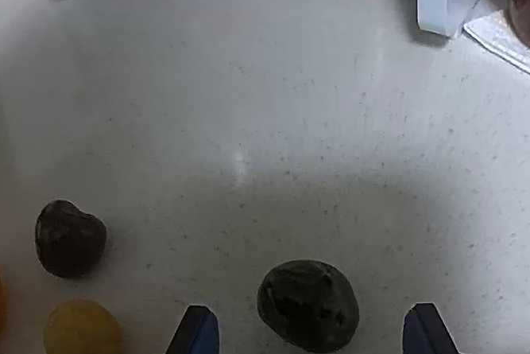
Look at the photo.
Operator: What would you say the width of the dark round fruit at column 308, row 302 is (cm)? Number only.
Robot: 3.0
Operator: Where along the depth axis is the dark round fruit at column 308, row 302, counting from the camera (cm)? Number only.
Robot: 13.1
